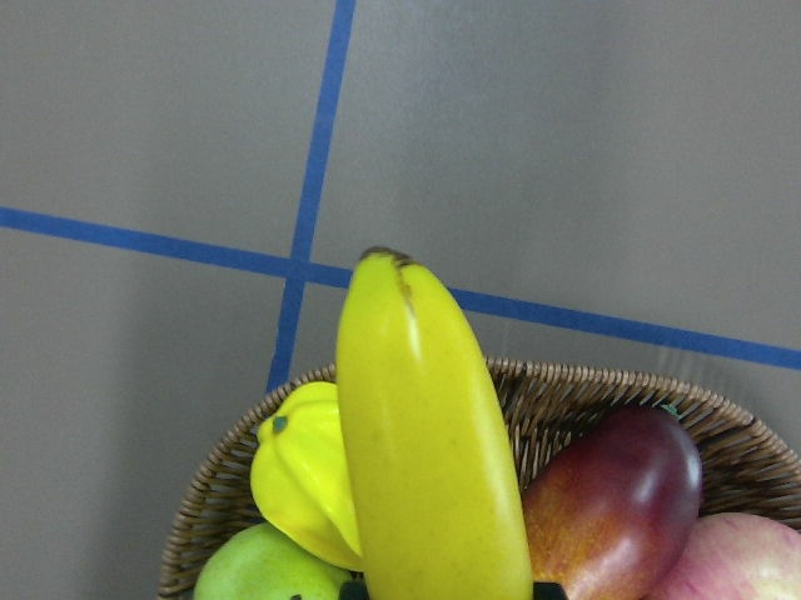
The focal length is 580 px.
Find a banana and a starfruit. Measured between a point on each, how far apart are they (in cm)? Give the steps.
Banana: at (423, 431), depth ≈ 12.6 cm
Starfruit: at (298, 471), depth ≈ 21.7 cm
Gap in the image plane ≈ 5.7 cm
Depth gap = 21.7 − 12.6 = 9.1 cm
Total distance = √(gap in the image plane² + depth gap²) = √(5.7² + 9.1²) = 10.7 cm
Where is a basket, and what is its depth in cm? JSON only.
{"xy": [552, 403], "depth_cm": 26.5}
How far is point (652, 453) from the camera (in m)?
0.236
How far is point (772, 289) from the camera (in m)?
0.305
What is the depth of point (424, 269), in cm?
14.7
